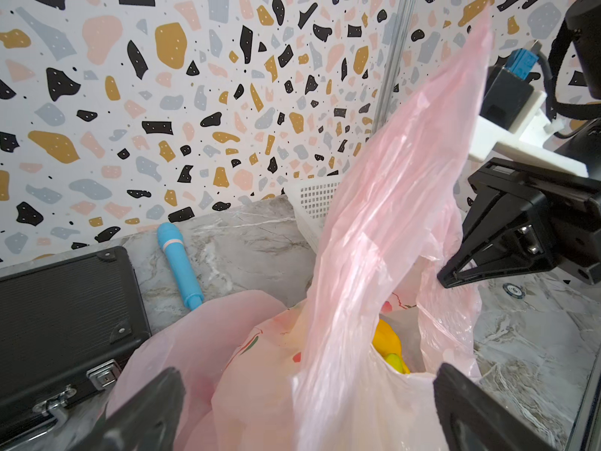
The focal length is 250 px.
Estimate depth: the spot at pixel [148, 75]. In centimetres, please.
46.9
Is it the case that the spot at pixel [37, 232] is closer to the camera than the spot at pixel [484, 433]? Reply YES or NO.
NO
Need depth of the spot at pixel [582, 49] from the camera. In centimetres, please.
16.8
Figure out whether the spot at pixel [114, 35] or the spot at pixel [505, 36] is nearer the camera.
spot at pixel [114, 35]
Estimate the distance from the camera to the spot at pixel [54, 274]. In centimetres, please.
37.7
need distance the spot at pixel [148, 75] to the spot at pixel [582, 49]
In centimetres, please.
56.5
